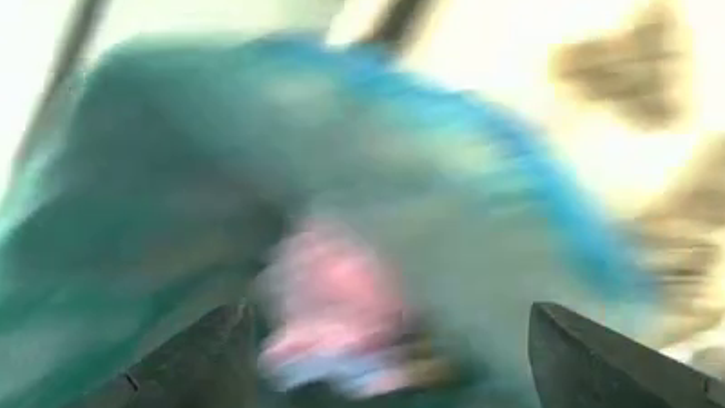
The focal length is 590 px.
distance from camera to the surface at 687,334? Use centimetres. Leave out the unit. 33.7
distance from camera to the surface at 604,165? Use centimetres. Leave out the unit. 34.4
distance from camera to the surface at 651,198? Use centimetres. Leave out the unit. 33.7
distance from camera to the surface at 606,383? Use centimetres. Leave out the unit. 7.9
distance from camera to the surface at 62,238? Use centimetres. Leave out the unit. 21.1
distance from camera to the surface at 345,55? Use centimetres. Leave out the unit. 23.7
